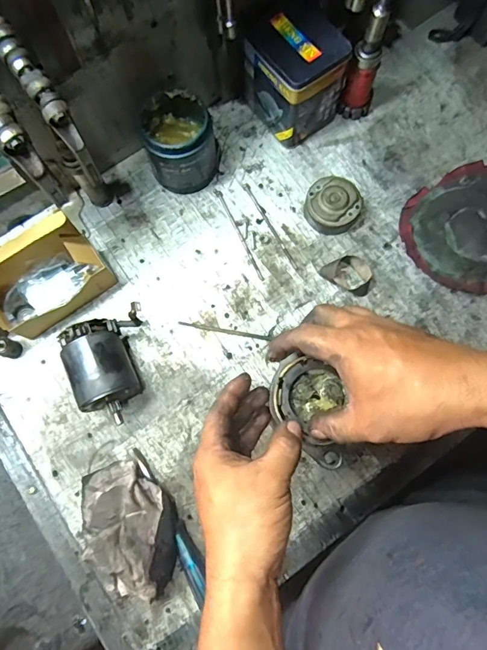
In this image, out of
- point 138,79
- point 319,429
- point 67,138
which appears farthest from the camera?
point 138,79

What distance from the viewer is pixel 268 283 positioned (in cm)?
59.4

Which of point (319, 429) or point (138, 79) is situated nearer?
point (319, 429)

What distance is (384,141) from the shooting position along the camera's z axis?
0.637 metres

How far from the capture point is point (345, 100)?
2.046 ft

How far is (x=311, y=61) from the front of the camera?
0.532m

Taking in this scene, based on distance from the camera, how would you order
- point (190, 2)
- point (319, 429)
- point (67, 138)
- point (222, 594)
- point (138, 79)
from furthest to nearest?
point (138, 79), point (190, 2), point (67, 138), point (319, 429), point (222, 594)

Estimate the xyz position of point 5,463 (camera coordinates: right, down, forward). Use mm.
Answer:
(-300, 175, 555)

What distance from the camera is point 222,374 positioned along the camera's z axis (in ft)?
1.850

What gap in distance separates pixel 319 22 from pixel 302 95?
10.0 centimetres

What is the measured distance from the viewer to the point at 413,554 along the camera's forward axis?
0.318 metres

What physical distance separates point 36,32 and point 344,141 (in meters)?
0.409

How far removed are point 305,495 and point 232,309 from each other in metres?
0.251

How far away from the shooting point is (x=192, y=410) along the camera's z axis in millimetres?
551

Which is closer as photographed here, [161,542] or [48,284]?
[161,542]

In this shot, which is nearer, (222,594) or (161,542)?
(222,594)

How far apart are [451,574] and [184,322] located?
15.90 inches

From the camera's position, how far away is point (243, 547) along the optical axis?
1.005 ft

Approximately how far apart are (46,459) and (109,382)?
148mm

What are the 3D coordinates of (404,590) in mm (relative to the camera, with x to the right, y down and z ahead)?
(108, 177, 294)

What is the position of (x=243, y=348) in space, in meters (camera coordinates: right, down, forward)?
(0.000, 0.031, 0.575)

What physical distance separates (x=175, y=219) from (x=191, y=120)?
5.23 inches

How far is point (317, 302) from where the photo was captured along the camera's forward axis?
0.587m
